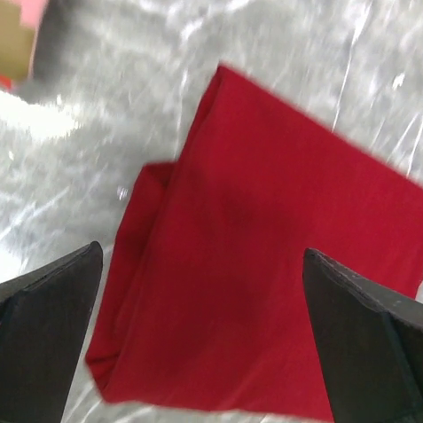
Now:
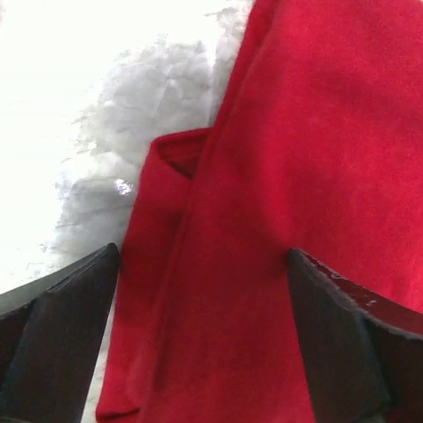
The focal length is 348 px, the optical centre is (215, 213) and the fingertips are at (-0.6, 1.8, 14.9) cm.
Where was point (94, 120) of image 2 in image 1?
[108, 152]
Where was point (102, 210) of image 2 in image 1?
[106, 208]
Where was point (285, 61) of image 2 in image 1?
[218, 126]
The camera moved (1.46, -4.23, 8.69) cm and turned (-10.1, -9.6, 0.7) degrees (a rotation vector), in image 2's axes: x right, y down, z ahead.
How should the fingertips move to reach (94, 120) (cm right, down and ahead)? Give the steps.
In image 1: (108, 152)
Lens distortion: small
Corrected for the turn = (108, 152) rotated by (10.1, 9.6, -0.7) degrees = (165, 91)
Disparity in x = 165 - 94 = 71 px
Pixels from centre = 165 - 215 = -50 px
Depth = (focal length * move right - pixels from centre * move ahead) / disparity = (348 * 1.46 - (-50) * 8.69) / 71 = (508.08 - (-434.5)) / 71 = 942.58 / 71 = 13.3 cm
Right of the camera = (x - centre x) * depth / focal length = (94 - 215) * 13.3 / 348 = -4.6 cm
Down from the camera = (y - centre y) * depth / focal length = (120 - 213) * 13.3 / 348 = -3.6 cm
Offset = (right, down, depth) - fingertips = (-4.6, -3.6, 13.3) - (-0.6, 1.8, 14.9) = (-4.0, -5.4, -1.6) cm
Is that point where the fingertips would close? no
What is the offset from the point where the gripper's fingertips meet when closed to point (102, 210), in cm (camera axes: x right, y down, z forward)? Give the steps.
In image 1: (106, 208)
Lens distortion: small
Corrected for the turn = (106, 208) rotated by (10.1, 9.6, -0.7) degrees = (166, 148)
Disparity in x = 166 - 102 = 64 px
Pixels from centre = 166 - 215 = -49 px
Depth = (focal length * move right - pixels from centre * move ahead) / disparity = (348 * 1.46 - (-49) * 8.69) / 64 = (508.08 - (-425.81)) / 64 = 933.89 / 64 = 14.6 cm
Right of the camera = (x - centre x) * depth / focal length = (102 - 215) * 14.6 / 348 = -4.7 cm
Down from the camera = (y - centre y) * depth / focal length = (210 - 213) * 14.6 / 348 = -0.1 cm
Offset = (right, down, depth) - fingertips = (-4.7, -0.1, 14.6) - (-0.6, 1.8, 14.9) = (-4.1, -1.9, -0.3) cm
Is that point where the fingertips would close? maybe
